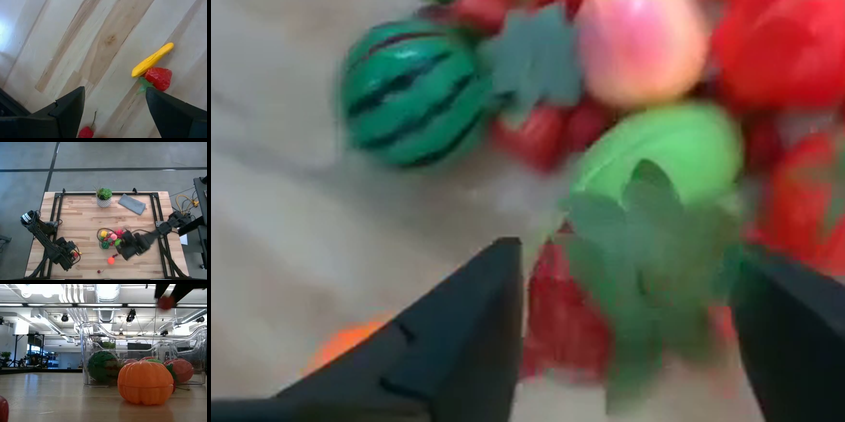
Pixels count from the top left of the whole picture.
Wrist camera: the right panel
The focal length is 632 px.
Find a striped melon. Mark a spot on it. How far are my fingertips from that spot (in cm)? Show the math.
Where the fingertips would meet: at (643, 266), depth ≈ 10.9 cm
Striped melon: at (416, 93), depth ≈ 23.4 cm
Forward = object depth - fingertip depth = 23.4 - 10.9 = 12.5 cm
Right of the fingertips ≈ -7.2 cm
Down from the fingertips ≈ -4.3 cm
Straight-line distance = √(forward² + right² + down²) = √(12.5² + (-7.2)² + (-4.3)²) = 15.1 cm
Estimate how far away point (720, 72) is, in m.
0.245
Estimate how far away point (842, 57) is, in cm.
22.1
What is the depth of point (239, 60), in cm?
32.2
